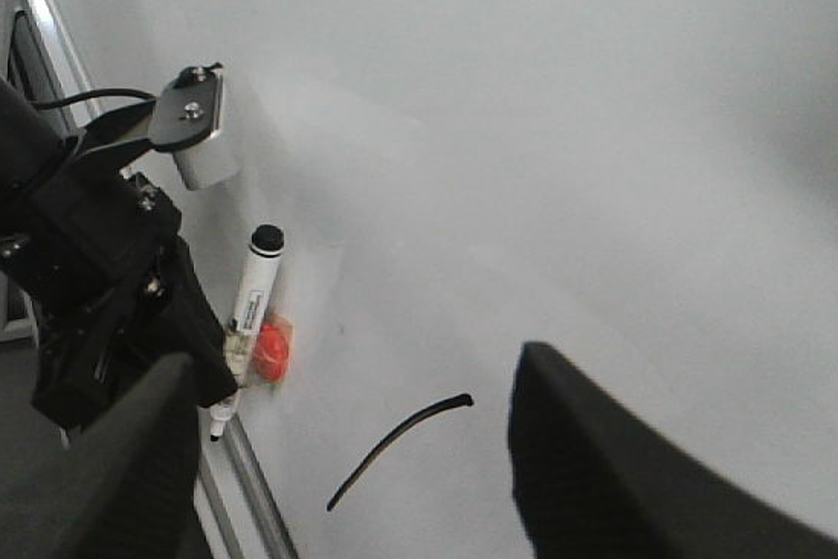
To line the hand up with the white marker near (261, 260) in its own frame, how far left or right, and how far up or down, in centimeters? 4 to the left, then 7 down
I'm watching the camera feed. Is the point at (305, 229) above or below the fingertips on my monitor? above
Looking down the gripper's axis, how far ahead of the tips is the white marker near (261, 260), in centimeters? 21
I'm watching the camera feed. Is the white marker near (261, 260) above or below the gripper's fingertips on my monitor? above
